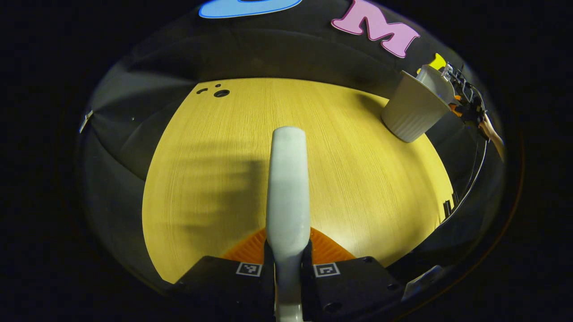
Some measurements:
How far off is the point at (205, 240) from whoever took this picture, in millimeters? Tell me briefly.
=> Roughly 182 mm.
Is the point at (316, 161) farther from the camera than the point at (357, 115)? Reply YES or NO.
=> NO
whats closer to the camera the point at (362, 67) or the point at (199, 110)
Tell me briefly.
=> The point at (199, 110) is nearer.
Where along the depth axis is the point at (226, 132), counting from the camera, in millimeters? Tell me briefly.
=> That's 302 mm.
distance from camera to the point at (307, 72), in millimeters? Tell me briefly.
=> Close to 437 mm.
